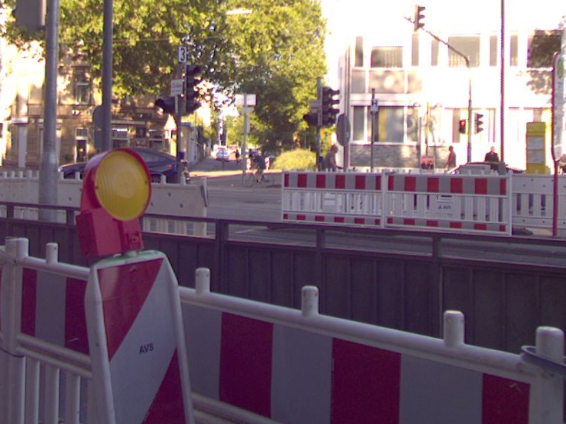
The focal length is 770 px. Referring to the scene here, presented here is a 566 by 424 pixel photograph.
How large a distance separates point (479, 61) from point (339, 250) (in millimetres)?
29235

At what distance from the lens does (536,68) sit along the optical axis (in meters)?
41.5

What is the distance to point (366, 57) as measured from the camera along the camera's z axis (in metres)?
39.4

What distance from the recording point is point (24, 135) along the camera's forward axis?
53.5 metres

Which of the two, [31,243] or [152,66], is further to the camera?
[152,66]

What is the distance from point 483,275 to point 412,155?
30271mm

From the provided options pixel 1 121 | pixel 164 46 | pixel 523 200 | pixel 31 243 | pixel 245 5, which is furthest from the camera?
pixel 1 121

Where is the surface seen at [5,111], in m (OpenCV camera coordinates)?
(-21.95, -7.60, 58.48)

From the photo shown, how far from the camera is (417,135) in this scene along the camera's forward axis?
3972 cm

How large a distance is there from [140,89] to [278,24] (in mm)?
10329

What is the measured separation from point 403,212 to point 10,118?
1776 inches

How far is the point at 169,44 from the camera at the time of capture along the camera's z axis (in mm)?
43559

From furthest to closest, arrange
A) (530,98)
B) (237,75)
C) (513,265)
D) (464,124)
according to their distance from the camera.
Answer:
1. (237,75)
2. (530,98)
3. (464,124)
4. (513,265)

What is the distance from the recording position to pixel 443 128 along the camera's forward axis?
1558 inches

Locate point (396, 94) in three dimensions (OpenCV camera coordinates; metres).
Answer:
(5.67, -5.84, 39.42)

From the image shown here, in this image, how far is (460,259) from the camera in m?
11.6

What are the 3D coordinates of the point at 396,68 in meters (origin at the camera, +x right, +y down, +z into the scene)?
(5.71, -7.07, 39.37)

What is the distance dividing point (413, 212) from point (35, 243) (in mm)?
10276

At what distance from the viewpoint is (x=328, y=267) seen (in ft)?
33.8

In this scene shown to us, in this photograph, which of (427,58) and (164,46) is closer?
(427,58)

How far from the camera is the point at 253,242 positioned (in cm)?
1321

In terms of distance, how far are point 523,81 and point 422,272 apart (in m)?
31.1

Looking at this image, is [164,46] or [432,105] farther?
[164,46]
